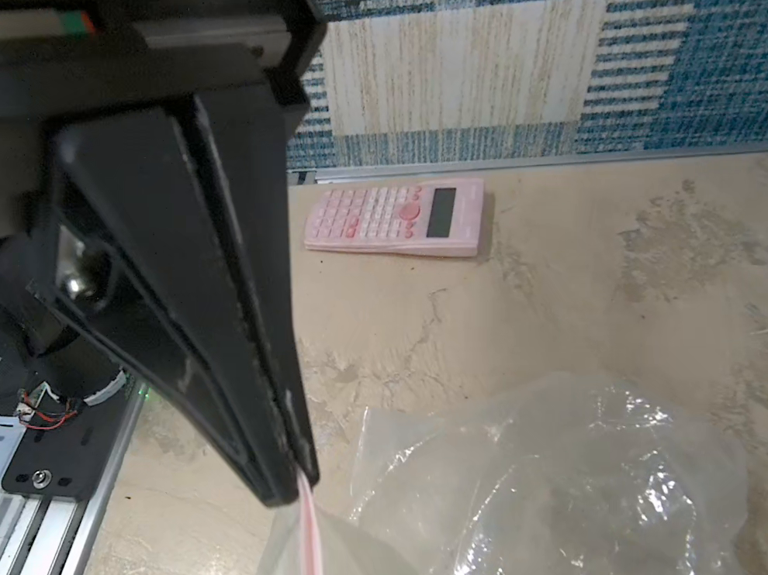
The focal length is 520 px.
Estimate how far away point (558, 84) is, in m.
0.508
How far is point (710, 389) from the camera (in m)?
0.338
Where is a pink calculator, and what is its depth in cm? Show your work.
Pixel: (423, 217)
Edge pixels: (308, 217), (480, 217)
Apparent span = 480 - 308 = 172 px
True span ≈ 15.4 cm
Distance = focal length · true span / apparent span = 520 · 15.4 / 172 = 46.6 cm
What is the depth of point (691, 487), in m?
0.305
